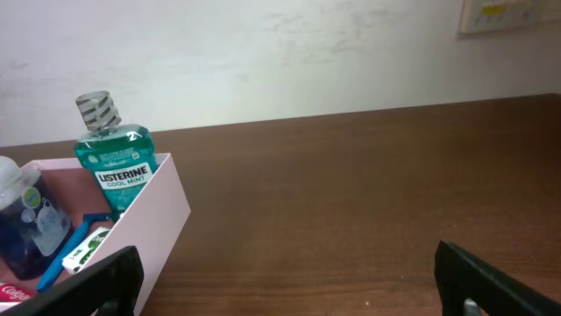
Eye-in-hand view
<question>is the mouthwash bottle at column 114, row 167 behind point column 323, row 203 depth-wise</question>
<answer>nope</answer>
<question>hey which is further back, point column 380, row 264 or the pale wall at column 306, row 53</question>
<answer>the pale wall at column 306, row 53</answer>
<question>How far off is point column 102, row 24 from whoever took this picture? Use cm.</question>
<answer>53.7 cm</answer>
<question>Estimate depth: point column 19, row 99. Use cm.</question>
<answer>61.5 cm</answer>
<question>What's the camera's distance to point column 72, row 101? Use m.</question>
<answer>0.615 m</answer>
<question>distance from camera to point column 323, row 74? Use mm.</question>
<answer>579 mm</answer>
